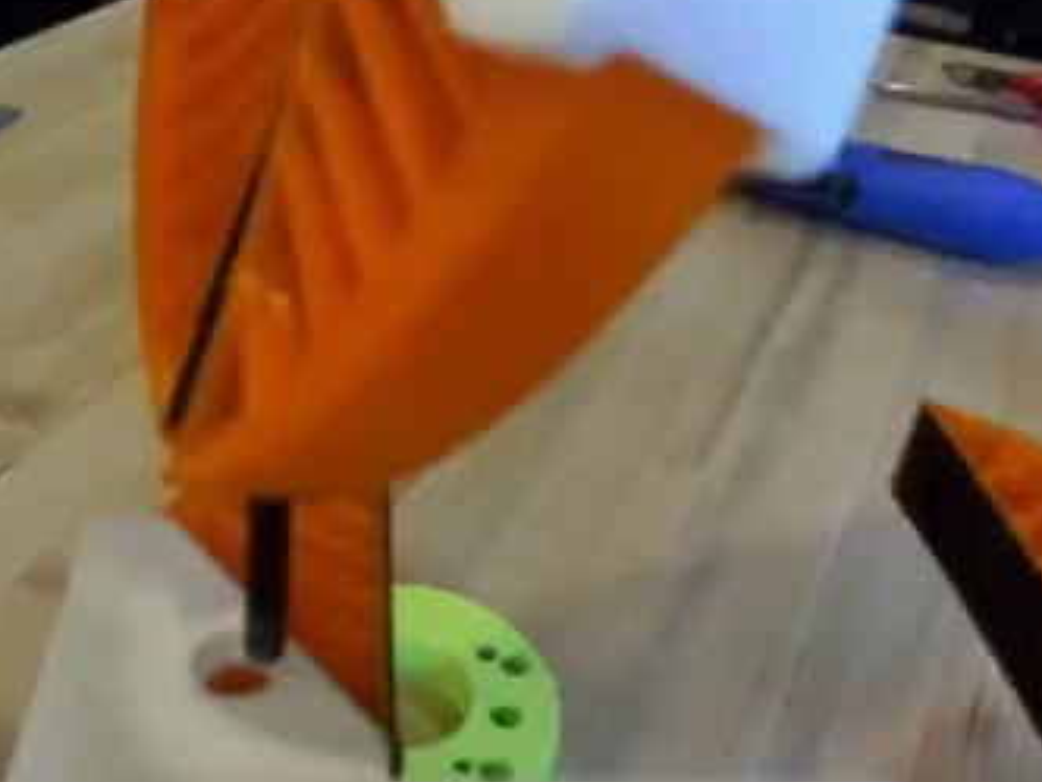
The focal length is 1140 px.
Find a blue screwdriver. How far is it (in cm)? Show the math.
Location: (977, 211)
Edge pixels: (926, 246), (943, 160)
Apparent span = sqrt((943 - 926)^2 + (246 - 160)^2) = 88 px
Physical span: about 4.4 cm
Distance = focal length * physical span / apparent span = 1140 * 4.4 / 88 = 57.0 cm
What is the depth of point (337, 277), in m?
0.111
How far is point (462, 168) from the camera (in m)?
0.100
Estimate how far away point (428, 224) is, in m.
0.102
